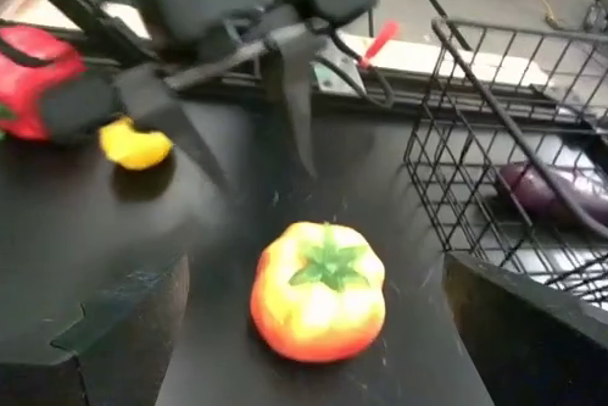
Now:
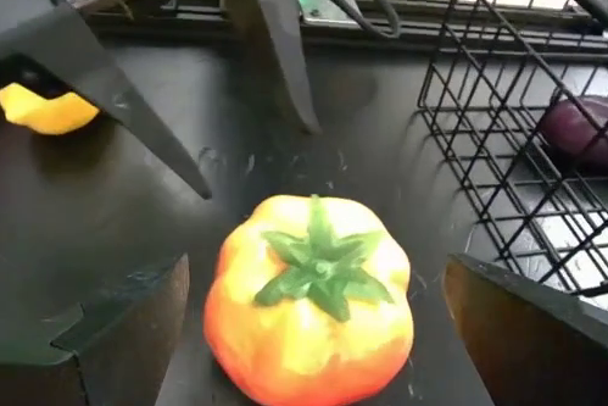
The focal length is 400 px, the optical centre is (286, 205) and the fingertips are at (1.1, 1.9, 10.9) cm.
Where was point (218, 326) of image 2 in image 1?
[263, 297]
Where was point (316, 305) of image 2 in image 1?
[327, 286]
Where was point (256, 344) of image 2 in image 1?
[287, 314]
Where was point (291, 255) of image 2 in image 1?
[312, 257]
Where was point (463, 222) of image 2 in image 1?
[432, 250]
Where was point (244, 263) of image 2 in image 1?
[280, 260]
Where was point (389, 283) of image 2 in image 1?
[369, 277]
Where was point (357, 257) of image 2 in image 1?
[351, 261]
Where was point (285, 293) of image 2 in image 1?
[307, 278]
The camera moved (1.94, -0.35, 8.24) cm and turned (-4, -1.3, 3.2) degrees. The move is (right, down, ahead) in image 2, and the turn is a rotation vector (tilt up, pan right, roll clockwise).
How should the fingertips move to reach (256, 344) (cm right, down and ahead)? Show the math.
In image 1: (287, 314)
Lens distortion: small
Corrected for the turn = (287, 314) rotated by (4, 1.3, -3.2) degrees = (301, 284)
Shift in y = 284 - 344 = -60 px
Pixels from centre = 284 - 205 = 79 px
Depth = (focal length · move down - pixels from centre · move ahead) / shift = (400 · (-0.35) - 79 · 8.24) / (-60) = (-140 - 650.96) / (-60) = -790.96 / (-60) = 13.2 cm
Right of the camera = (x - centre x) · depth / focal length = (256 - 286) · 13.2 / 400 = -1.0 cm
Down from the camera = (y - centre y) · depth / focal length = (344 - 205) · 13.2 / 400 = 4.6 cm
Offset = (right, down, depth) - fingertips = (-1.0, 4.6, 13.2) - (1.1, 1.9, 10.9) = (-2.1, 2.7, 2.3) cm
Between the fingers? no
